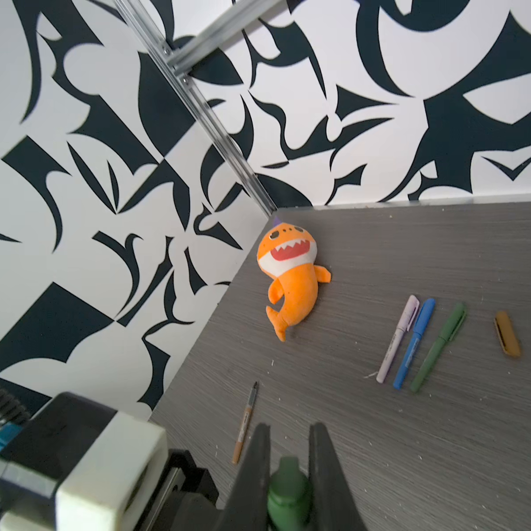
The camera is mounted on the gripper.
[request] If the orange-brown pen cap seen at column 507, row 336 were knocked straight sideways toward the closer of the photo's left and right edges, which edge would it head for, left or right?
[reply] right
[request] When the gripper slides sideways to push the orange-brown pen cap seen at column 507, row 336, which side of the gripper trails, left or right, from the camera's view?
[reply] left
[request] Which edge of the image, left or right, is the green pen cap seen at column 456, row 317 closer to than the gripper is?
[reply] right
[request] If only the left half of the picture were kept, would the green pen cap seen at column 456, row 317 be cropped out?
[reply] yes
